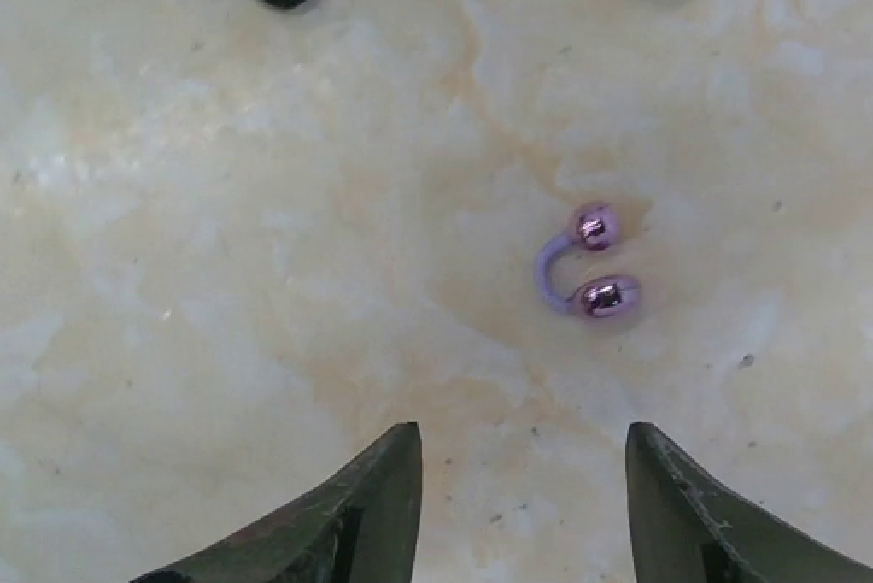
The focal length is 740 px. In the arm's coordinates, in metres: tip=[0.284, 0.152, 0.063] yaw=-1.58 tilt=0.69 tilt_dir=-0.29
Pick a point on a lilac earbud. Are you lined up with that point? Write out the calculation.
Lilac earbud: pixel (605, 300)
Going straight down, the gripper lands at: (483, 378)
Offset right in the picture ≈ 0.033 m
Offset up in the picture ≈ 0.020 m
Picture right, in the arm's axes = (cos(yaw), sin(yaw)) = (cos(-1.58), sin(-1.58)) = (-0.009, -1.000)
Picture up, in the arm's axes = (-sin(yaw), cos(yaw)) = (1.000, -0.009)
Move = offset right · picture right + offset up · picture up = 0.033 · (-0.009, -1.000) + 0.020 · (1.000, -0.009) = (0.020, -0.033) m
Target = tip + move = (0.284, 0.152) + (0.020, -0.033) = (0.304, 0.119) m
Distance to move = √(0.020² + (-0.033)²) = 0.039 m
Lined up (within 0.02 m)? 0.039 ≥ 0.02, so no
